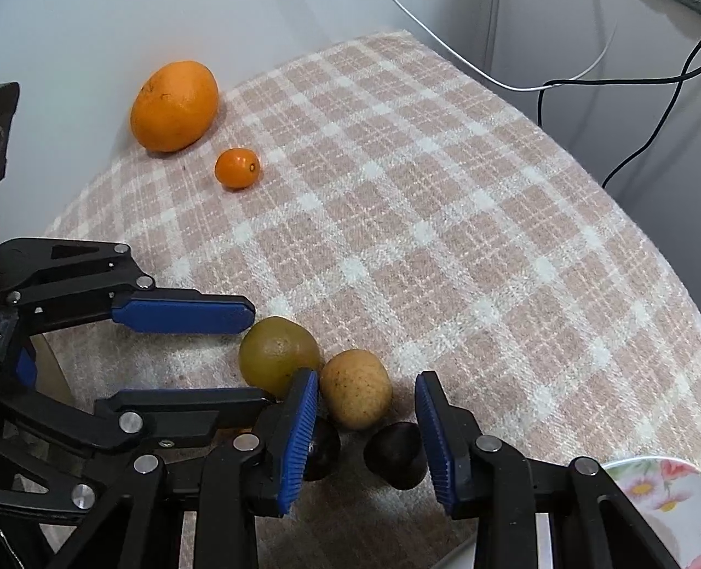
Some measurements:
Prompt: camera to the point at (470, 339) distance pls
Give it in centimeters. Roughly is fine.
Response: about 13 centimeters

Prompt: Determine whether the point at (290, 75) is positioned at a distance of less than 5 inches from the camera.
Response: no

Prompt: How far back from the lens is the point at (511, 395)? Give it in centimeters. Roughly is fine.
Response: about 12 centimeters

